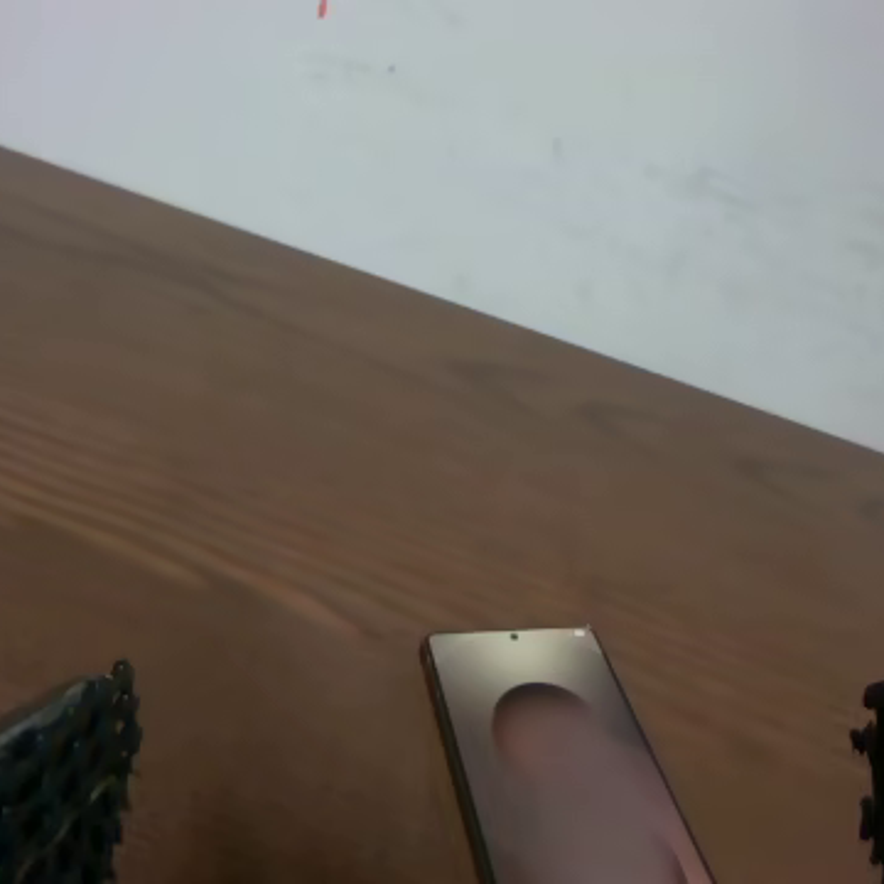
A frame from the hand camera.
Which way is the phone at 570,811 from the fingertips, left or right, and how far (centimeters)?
2 centimeters right

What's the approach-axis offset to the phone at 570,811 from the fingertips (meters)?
~0.12 meters

